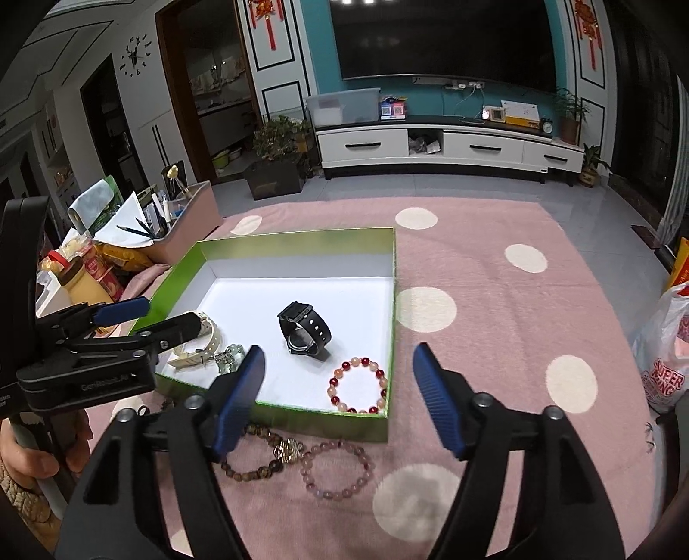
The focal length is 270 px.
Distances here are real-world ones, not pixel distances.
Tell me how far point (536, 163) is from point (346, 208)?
1777 millimetres

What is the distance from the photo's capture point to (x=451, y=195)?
1427 millimetres

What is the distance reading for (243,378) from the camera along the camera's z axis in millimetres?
88

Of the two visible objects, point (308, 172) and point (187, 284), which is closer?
point (187, 284)

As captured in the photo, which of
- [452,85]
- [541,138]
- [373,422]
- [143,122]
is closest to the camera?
[373,422]

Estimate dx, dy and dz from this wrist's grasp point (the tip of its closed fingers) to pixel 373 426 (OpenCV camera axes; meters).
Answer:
(0.020, 0.058, 0.022)

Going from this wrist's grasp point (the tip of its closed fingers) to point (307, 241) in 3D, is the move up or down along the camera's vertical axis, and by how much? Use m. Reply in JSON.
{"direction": "up", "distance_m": 0.082}

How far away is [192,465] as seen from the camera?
0.046m

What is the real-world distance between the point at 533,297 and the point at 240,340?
0.358 meters

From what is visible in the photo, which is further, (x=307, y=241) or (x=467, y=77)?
(x=467, y=77)

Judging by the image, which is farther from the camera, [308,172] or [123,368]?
[308,172]

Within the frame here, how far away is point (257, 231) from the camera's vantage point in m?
0.480

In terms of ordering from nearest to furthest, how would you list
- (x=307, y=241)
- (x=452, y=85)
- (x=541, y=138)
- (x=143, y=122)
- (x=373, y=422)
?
1. (x=373, y=422)
2. (x=307, y=241)
3. (x=541, y=138)
4. (x=452, y=85)
5. (x=143, y=122)

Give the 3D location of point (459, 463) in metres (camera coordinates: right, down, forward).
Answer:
(0.094, 0.146, 0.158)

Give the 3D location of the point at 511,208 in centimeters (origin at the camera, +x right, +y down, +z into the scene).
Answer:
(32.3, -13.6, 41.4)

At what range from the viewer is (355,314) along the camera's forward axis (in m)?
0.294

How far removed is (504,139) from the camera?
4.375ft

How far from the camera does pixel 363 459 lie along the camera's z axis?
0.571 ft

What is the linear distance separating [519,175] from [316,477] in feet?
6.825

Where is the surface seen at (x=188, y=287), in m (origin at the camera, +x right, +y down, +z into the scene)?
(-0.209, 0.011, 0.321)

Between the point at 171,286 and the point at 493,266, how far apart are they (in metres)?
0.425

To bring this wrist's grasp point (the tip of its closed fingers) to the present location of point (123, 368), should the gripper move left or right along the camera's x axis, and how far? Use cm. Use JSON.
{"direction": "left", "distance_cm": 11.0}

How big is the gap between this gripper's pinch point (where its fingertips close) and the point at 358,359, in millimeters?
122

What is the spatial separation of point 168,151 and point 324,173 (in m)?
1.751

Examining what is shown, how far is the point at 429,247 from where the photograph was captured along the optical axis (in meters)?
0.367

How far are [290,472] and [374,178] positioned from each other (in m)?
1.788

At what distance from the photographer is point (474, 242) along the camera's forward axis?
360 millimetres
